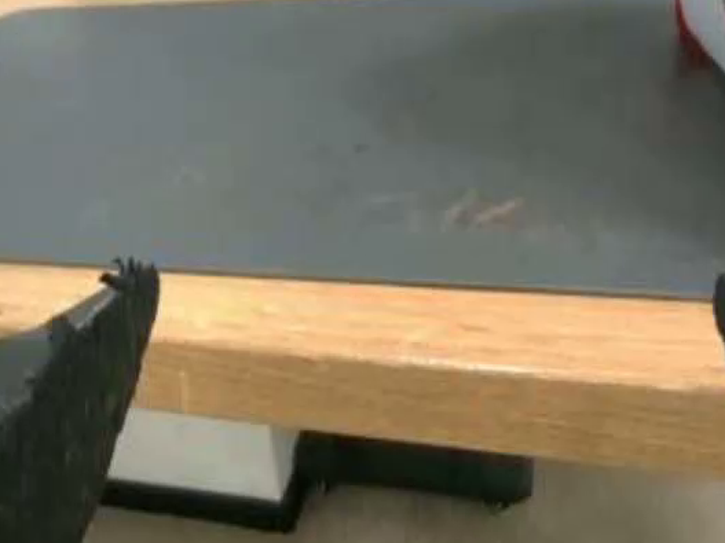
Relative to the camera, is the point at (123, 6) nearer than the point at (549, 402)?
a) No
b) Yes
a) No
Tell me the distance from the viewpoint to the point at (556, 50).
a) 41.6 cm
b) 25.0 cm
a) 41.6 cm
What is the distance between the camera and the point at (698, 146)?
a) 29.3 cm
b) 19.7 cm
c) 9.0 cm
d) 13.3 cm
a) 29.3 cm
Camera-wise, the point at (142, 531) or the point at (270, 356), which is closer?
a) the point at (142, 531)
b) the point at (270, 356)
b) the point at (270, 356)
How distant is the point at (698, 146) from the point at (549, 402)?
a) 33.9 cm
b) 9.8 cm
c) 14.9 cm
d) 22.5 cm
c) 14.9 cm
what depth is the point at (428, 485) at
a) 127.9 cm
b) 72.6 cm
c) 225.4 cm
a) 127.9 cm
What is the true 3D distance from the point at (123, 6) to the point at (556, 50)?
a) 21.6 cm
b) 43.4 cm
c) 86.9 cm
b) 43.4 cm
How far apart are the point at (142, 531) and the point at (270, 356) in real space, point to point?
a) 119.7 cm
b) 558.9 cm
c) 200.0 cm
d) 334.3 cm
a) 119.7 cm
